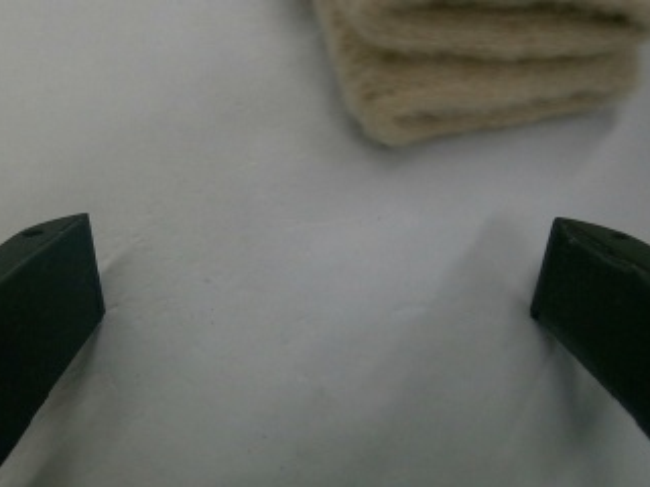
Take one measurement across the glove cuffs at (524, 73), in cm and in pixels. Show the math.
True size ≈ 7.7 cm
Edge pixels: (336, 73), (636, 73)
Size in pixels = 636 - 336 = 300 px
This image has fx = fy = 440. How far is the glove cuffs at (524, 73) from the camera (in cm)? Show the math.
Distance = focal length · true size / size in pixels = 440 · 7.7 / 300 = 11.3 cm
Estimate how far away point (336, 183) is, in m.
0.11
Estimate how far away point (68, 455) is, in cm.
8.4
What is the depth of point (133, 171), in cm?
11.0
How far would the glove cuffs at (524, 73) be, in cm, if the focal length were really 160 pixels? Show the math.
Distance = focal length · true size / size in pixels = 160 · 7.7 / 300 = 4.1 cm
